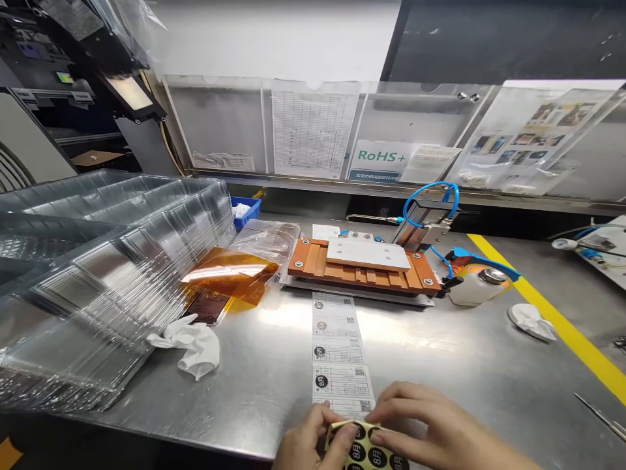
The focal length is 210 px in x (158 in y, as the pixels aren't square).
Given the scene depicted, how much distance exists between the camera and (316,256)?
1.525 ft

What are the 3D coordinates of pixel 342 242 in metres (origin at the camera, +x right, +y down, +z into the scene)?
(0.066, 0.024, 0.474)

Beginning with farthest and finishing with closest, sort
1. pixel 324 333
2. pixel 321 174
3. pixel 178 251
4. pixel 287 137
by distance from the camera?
1. pixel 321 174
2. pixel 287 137
3. pixel 324 333
4. pixel 178 251

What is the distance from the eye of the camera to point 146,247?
0.278 meters

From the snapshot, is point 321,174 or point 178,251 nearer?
point 178,251

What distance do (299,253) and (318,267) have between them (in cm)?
5.9

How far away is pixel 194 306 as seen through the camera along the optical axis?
419 mm

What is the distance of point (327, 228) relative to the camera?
0.695 meters

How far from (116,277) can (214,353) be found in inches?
8.90

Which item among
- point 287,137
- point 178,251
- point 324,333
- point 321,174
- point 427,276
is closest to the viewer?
point 178,251

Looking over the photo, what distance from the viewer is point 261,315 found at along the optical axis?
0.413m

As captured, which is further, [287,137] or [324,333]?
[287,137]

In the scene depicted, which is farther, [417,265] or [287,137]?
[287,137]

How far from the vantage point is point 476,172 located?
1.933 feet

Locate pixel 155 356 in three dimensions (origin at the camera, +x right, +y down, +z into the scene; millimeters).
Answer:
(-265, 271, 326)

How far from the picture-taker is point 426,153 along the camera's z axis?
553 millimetres

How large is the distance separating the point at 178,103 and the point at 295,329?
0.785m

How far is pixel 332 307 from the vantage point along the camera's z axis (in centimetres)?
44.4

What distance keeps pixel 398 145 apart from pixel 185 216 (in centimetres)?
56.6

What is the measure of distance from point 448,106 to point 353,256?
49.2cm

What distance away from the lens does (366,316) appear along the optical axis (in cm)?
43.7

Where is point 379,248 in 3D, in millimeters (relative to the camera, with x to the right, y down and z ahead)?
(146, 40, 467)

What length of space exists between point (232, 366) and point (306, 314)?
0.548ft
